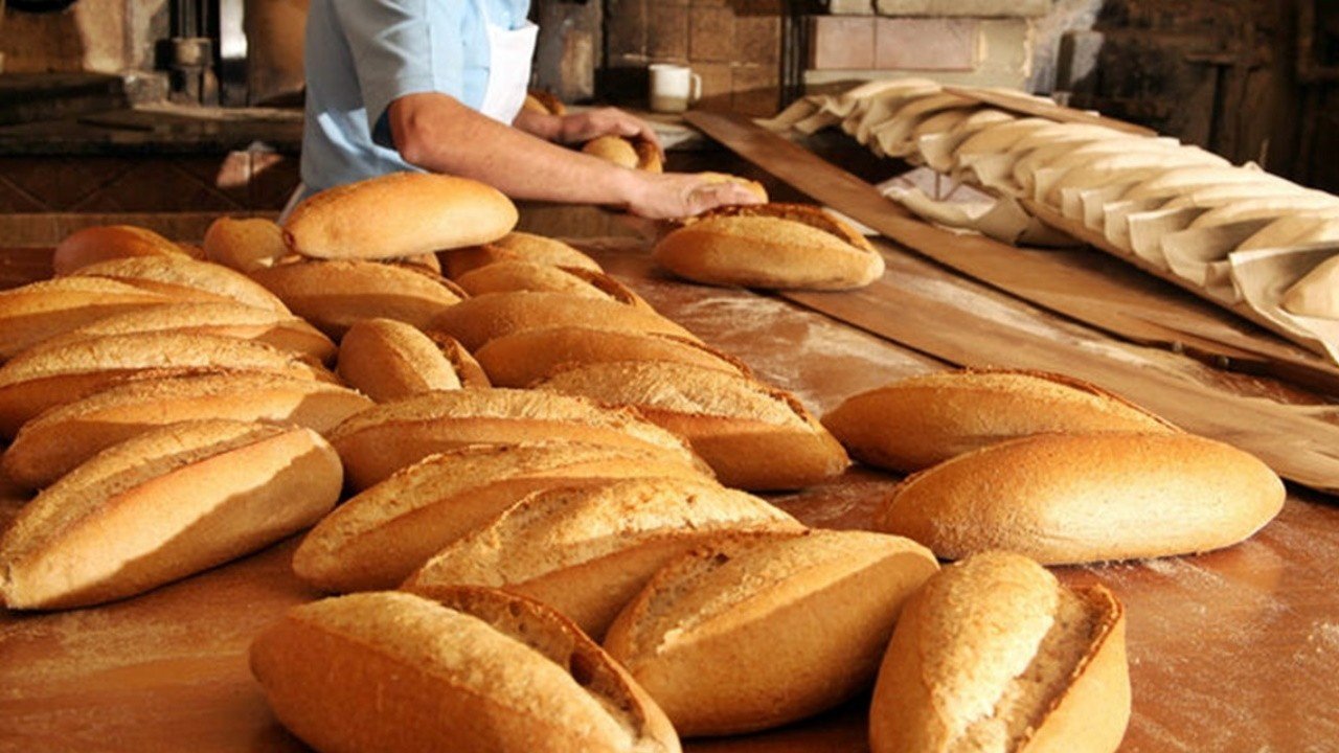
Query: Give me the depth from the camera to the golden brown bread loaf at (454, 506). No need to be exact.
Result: The golden brown bread loaf at (454, 506) sits about 1.4 m away.
